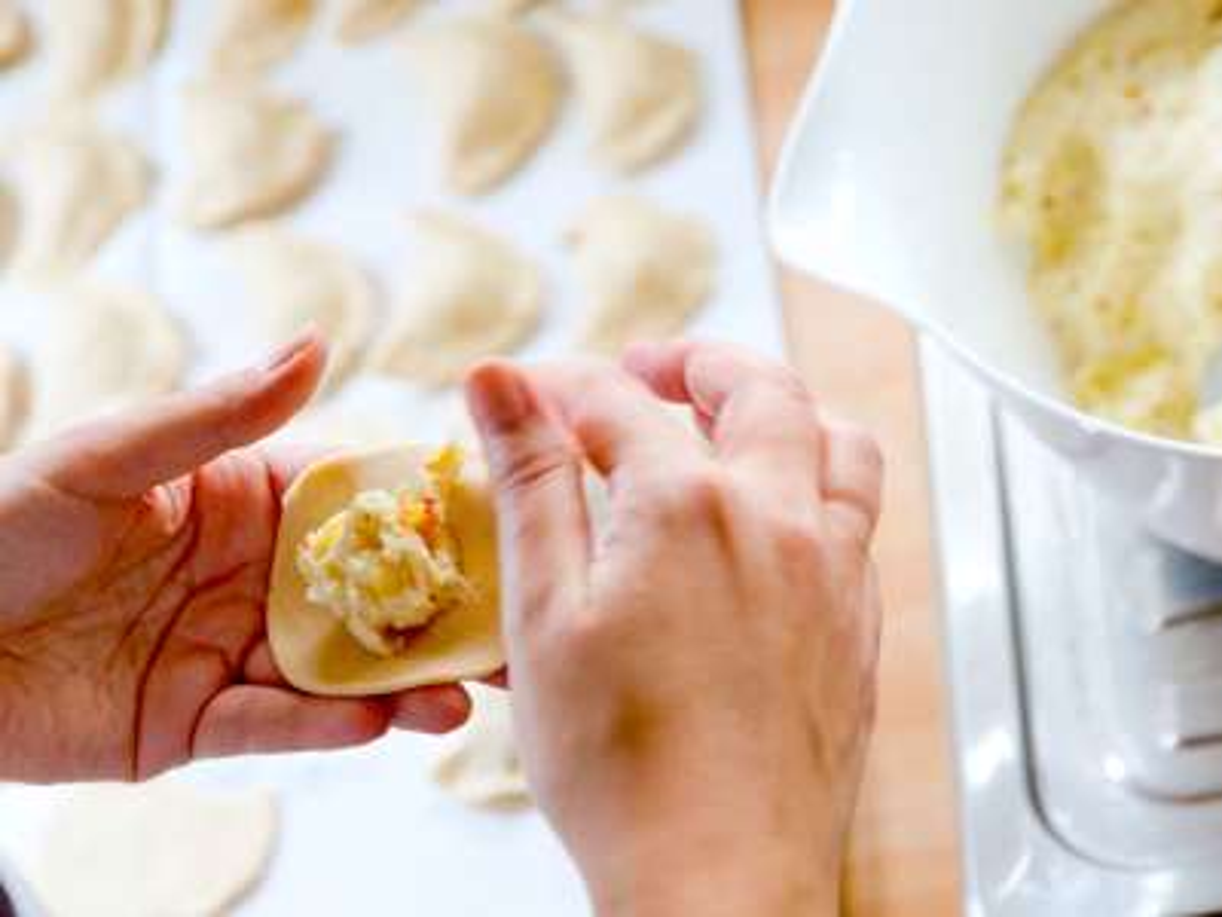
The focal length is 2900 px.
In reality, the mashed potato filling at (x=389, y=560) is 4 centimetres wide.
A gripper closing on the round dough wrapper at (x=328, y=637) needs an opening of about 7 centimetres.
From the image, the width of the pierogi dough at (x=248, y=154) is estimated at 6 centimetres.
From the lens, the round dough wrapper at (x=328, y=637) is about 79 centimetres away.
